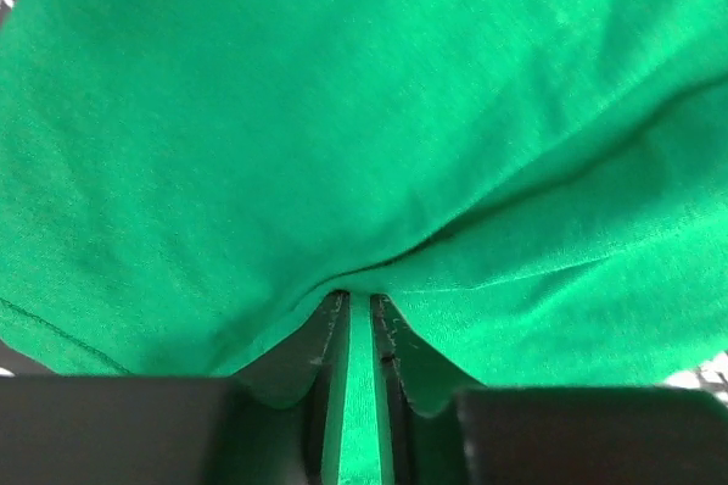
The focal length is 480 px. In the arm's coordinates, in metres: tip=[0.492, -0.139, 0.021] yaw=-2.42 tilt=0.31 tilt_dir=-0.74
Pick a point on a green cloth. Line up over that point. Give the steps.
Green cloth: pixel (497, 135)
Going straight down, the gripper lands at: (359, 295)
Offset right in the picture ≈ 0.036 m
Offset up in the picture ≈ 0.054 m
Picture right, in the arm's axes = (cos(yaw), sin(yaw)) = (cos(-2.42), sin(-2.42)) = (-0.751, -0.661)
Picture up, in the arm's axes = (-sin(yaw), cos(yaw)) = (0.661, -0.751)
Move = offset right · picture right + offset up · picture up = 0.036 · (-0.751, -0.661) + 0.054 · (0.661, -0.751) = (0.009, -0.064) m
New position = tip + move = (0.492, -0.139) + (0.009, -0.064) = (0.501, -0.203) m
Length of the move = √(0.009² + (-0.064)²) = 0.065 m
Lined up before moving (within 0.02 m)? 0.065 ≥ 0.02, so no
